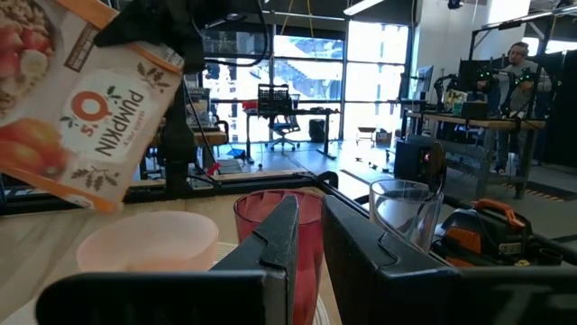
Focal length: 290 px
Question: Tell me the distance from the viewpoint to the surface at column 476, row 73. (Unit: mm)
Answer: 3174mm

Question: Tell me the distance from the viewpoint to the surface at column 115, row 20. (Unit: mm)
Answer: 330mm

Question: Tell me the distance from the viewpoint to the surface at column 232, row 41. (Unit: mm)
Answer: 4540mm

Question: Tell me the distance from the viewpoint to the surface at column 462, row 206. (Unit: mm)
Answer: 1715mm

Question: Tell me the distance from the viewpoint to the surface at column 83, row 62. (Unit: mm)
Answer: 330mm

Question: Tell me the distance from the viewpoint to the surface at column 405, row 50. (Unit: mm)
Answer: 5151mm

